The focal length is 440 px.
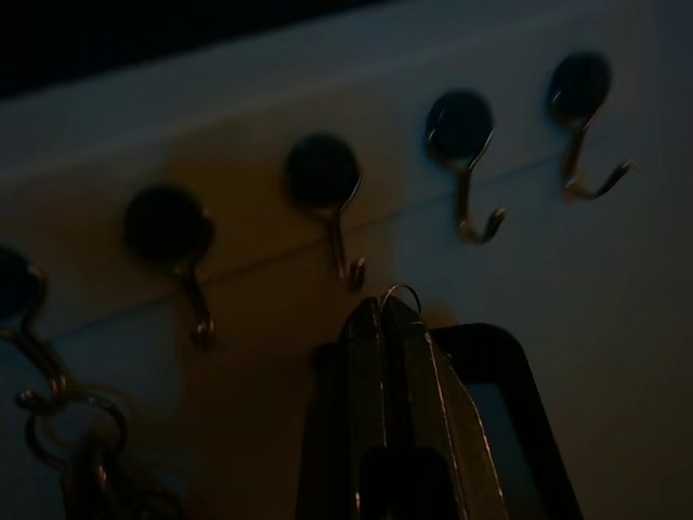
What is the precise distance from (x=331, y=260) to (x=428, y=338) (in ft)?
0.124

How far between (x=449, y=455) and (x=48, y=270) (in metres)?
0.093

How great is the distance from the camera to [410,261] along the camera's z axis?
12.1cm

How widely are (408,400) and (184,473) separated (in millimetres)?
77

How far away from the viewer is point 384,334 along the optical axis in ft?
0.312

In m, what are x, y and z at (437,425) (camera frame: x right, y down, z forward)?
(0.014, 0.025, 0.069)

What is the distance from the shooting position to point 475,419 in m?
0.070

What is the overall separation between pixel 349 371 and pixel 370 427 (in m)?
0.013

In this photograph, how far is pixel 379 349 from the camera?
0.288 ft

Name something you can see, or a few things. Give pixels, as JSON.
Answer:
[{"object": "thin metal key ring", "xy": [400, 289]}]

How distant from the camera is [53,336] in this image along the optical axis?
10.1cm

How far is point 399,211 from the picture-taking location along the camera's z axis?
0.386 ft

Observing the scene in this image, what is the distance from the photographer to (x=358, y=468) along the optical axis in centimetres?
6.8

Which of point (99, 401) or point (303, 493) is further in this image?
point (99, 401)

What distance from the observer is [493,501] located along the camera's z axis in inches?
2.44

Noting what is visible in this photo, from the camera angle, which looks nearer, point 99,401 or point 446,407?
point 446,407

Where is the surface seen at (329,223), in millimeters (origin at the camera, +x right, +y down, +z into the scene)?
(-4, -10, 111)
